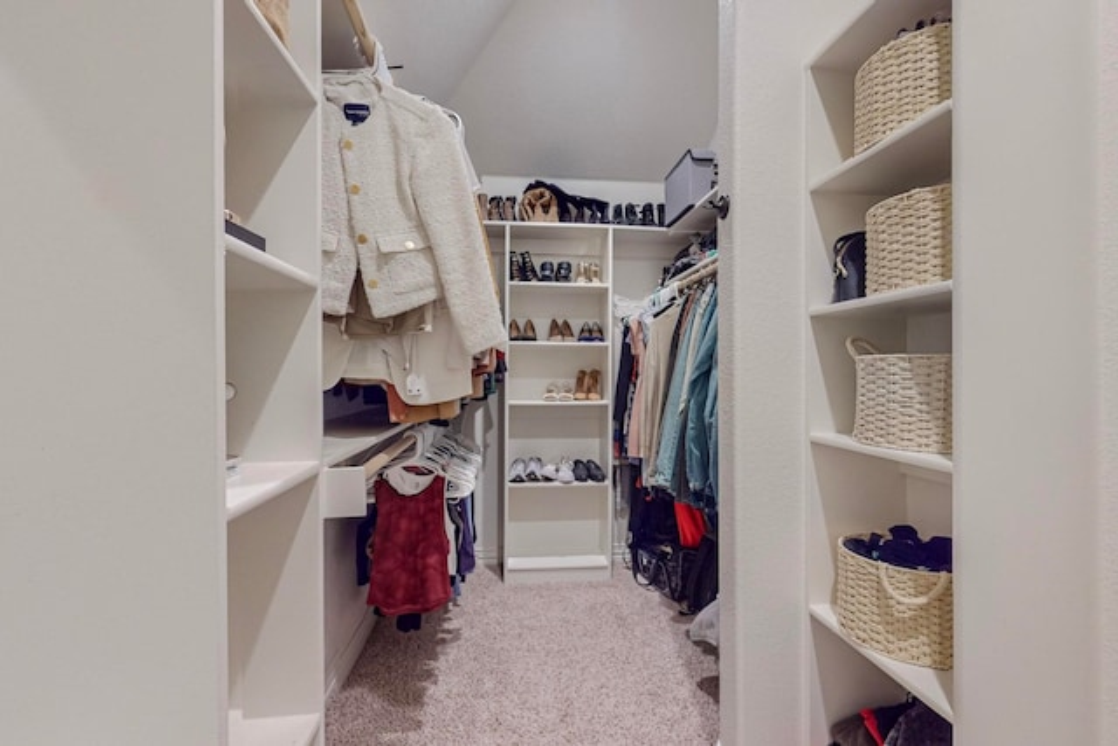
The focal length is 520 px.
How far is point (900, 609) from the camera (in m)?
0.974
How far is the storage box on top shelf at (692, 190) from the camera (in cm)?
223.8
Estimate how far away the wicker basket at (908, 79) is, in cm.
100.4
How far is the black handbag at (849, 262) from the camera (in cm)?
114.8
